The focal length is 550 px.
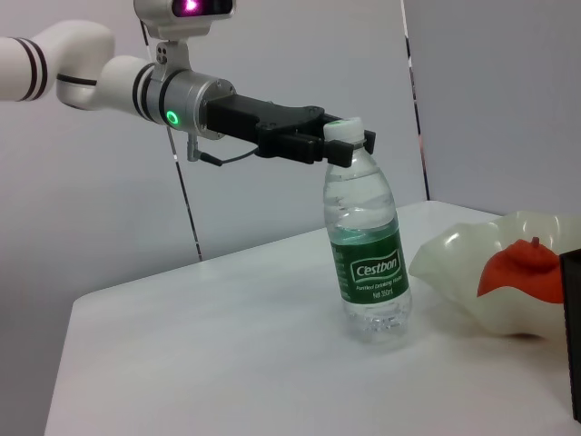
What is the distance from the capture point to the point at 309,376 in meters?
0.46

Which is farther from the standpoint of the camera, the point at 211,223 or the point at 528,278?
the point at 211,223

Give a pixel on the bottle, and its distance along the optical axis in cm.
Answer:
(368, 263), 46.6 cm

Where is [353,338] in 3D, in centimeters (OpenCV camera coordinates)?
(5.2, 11.0, 50.8)

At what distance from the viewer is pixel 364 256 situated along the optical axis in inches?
18.34

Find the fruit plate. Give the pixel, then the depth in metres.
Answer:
(449, 263), 0.558 metres

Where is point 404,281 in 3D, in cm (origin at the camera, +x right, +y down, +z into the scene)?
(9.4, 5.4, 48.2)

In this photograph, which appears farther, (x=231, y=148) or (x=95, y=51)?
(x=231, y=148)

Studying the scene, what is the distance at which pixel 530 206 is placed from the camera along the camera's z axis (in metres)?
0.73

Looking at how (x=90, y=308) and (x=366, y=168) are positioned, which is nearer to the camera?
(x=366, y=168)

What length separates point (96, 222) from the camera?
82.9 cm

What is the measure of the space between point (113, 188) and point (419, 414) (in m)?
0.60

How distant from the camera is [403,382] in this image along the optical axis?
16.58 inches

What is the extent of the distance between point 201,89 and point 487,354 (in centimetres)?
32.5

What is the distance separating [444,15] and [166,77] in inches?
18.61

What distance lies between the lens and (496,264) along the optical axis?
1.560ft

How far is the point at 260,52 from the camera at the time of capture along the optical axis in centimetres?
84.0

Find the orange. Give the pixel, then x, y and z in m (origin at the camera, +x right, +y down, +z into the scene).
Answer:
[519,272], at (0.185, 0.044, 0.460)

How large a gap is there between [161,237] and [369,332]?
471mm

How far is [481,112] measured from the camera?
0.78 m
